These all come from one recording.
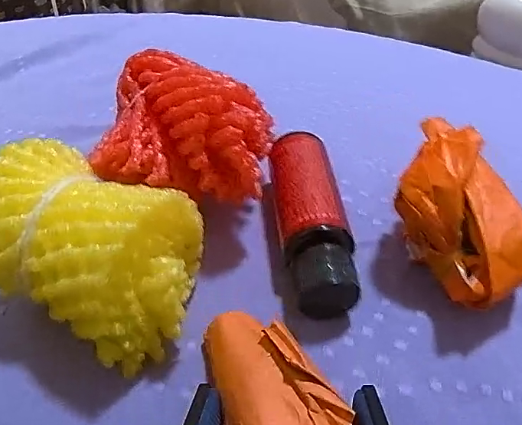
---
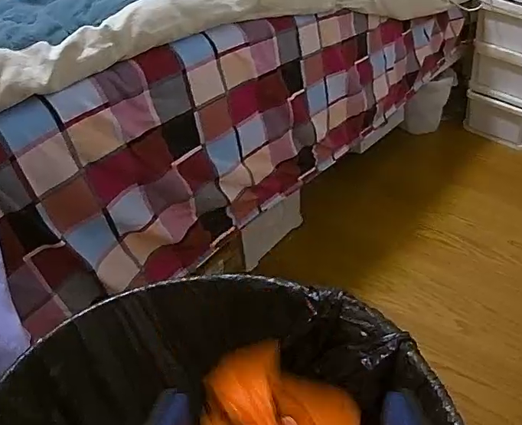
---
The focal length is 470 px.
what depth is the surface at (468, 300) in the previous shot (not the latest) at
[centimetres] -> 12.8
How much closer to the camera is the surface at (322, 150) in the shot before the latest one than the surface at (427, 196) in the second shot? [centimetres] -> 113.2
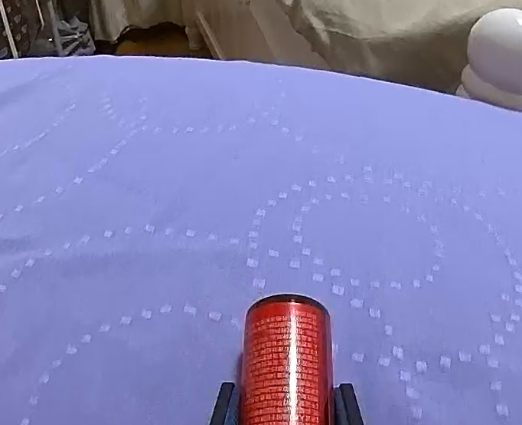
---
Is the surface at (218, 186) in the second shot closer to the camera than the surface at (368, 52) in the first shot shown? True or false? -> False
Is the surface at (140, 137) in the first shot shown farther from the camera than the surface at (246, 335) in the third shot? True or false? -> True
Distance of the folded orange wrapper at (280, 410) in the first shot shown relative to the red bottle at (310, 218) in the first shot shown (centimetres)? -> 6.1
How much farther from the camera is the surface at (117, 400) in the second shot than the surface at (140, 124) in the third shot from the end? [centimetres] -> 12.8
